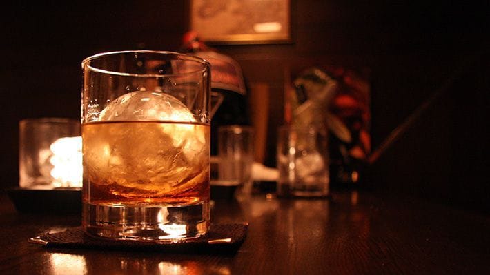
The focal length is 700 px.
nearest pick (the black coaster, point column 60, row 155):
The black coaster.
the glass of ice at column 145, row 146–point column 201, row 90 distance:
5.5 cm.
depth to the glass rim at column 145, row 51:
43.9 cm.
the glass of ice at column 145, row 146 depth estimate:
42.1 cm.
point column 94, row 228 range from camera:
42.7 cm.
the glass rim at column 145, row 51 ↔ the black coaster at column 199, row 244 distance:
12.6 cm.
point column 157, row 166 camera depth:
42.1 cm.
